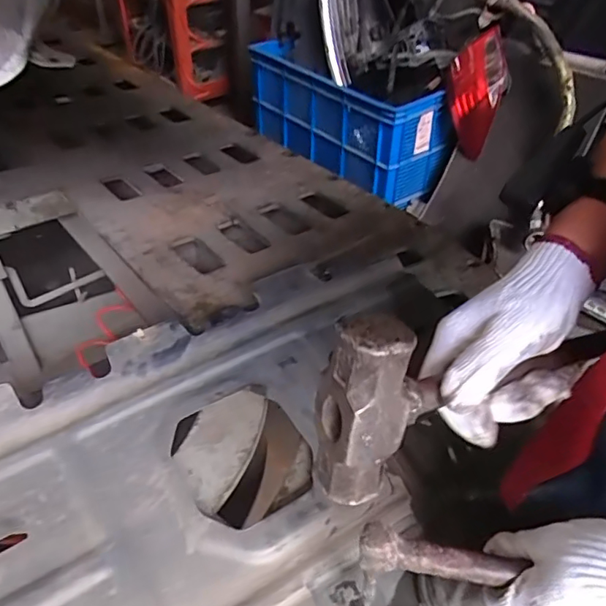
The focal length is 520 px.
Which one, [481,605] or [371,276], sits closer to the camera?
[481,605]

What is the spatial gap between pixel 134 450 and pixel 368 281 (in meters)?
0.407

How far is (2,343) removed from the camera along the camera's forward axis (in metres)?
1.266

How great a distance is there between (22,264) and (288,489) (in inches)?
56.22

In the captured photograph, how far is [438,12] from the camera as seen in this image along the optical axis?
2.124 m

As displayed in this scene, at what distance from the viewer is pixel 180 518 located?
0.507 m

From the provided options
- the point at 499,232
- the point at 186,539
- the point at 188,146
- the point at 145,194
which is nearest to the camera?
the point at 186,539

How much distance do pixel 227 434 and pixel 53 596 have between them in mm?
229

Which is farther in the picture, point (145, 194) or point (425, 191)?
point (425, 191)

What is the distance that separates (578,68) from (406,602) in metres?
1.682

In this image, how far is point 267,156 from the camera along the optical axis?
4.159 feet

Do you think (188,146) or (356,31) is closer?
(188,146)

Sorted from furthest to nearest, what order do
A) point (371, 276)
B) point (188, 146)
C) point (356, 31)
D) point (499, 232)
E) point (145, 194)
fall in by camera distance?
1. point (356, 31)
2. point (499, 232)
3. point (188, 146)
4. point (145, 194)
5. point (371, 276)

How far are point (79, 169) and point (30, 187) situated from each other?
0.106 metres

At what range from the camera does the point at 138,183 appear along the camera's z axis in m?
1.113

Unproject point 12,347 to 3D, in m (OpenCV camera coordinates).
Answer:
(-0.711, 0.109, 1.274)

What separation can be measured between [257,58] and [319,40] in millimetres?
303

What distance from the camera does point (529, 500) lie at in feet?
1.361

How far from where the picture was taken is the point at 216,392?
610mm

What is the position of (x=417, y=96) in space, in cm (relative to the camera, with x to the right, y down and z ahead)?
(38.9, -69.8, 177.3)

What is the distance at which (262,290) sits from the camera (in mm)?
733

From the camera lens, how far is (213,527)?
1.637ft

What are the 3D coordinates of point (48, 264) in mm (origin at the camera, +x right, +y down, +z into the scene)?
(-824, -125, 1691)
